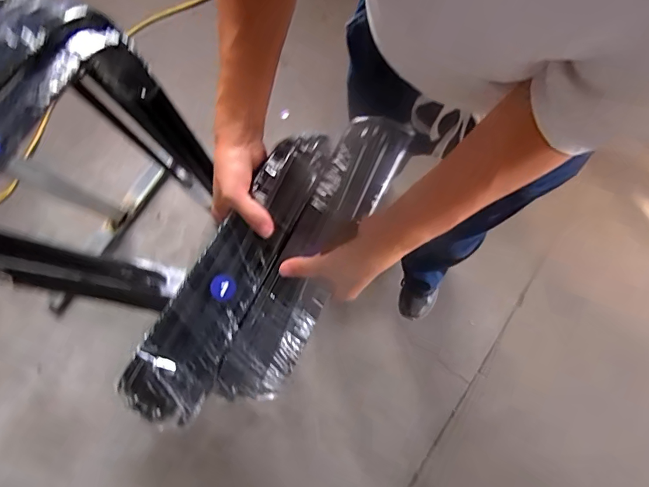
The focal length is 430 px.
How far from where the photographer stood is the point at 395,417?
1272 millimetres

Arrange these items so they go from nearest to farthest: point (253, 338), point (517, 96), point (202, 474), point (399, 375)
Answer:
point (517, 96)
point (253, 338)
point (202, 474)
point (399, 375)

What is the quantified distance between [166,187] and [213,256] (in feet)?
3.231

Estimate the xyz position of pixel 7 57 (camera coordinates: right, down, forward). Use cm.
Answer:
(-35.2, -20.7, 45.5)

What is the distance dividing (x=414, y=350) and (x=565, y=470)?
1.703 ft

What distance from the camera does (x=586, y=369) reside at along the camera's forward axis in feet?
4.323

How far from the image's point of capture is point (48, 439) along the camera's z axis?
1161 millimetres

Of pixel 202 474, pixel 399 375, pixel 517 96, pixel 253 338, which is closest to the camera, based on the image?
pixel 517 96

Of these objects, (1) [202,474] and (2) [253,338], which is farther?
(1) [202,474]

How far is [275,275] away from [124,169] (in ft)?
3.510

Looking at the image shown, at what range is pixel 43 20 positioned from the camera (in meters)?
0.469

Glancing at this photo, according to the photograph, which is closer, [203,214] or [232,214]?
[232,214]

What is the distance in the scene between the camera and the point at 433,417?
1274 mm

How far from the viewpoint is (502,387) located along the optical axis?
1.301 meters

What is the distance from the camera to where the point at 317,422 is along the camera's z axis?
1.268 m

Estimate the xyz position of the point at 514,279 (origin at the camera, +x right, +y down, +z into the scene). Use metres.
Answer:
(0.571, 0.109, 1.330)

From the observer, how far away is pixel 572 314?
135.8cm

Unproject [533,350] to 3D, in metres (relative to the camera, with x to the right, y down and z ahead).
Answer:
(0.622, 0.321, 1.322)

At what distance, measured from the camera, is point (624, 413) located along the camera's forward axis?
50.40 inches

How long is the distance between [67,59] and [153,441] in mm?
1113

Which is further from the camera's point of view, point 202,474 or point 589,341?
point 589,341

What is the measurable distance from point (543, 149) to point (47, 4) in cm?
55.1

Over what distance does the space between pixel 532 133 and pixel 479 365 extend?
109.3cm
